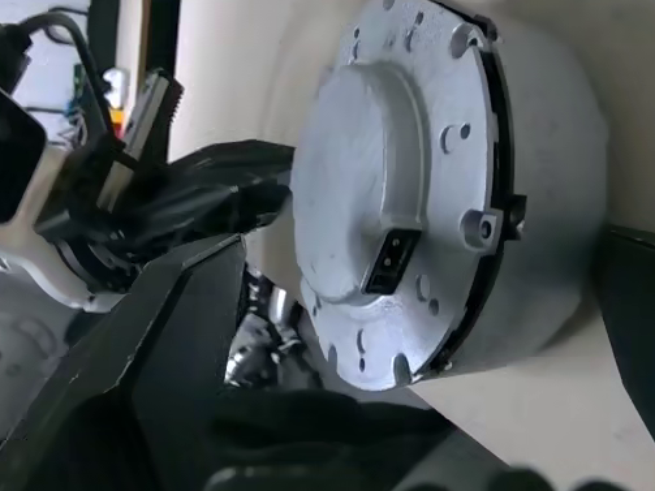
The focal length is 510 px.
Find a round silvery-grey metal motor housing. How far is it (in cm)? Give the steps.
Position in the image: (448, 176)
Endpoints: (387, 387), (502, 18)
Span in the image = √((502 - 387)² + (387 - 18)²) = 387 px
Physical span ≈ 7.5 cm
Depth = focal length · physical span / span in the image = 510 · 7.5 / 387 = 9.9 cm
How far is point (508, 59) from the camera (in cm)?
8.6
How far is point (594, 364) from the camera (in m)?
0.104
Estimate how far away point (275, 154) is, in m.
0.158
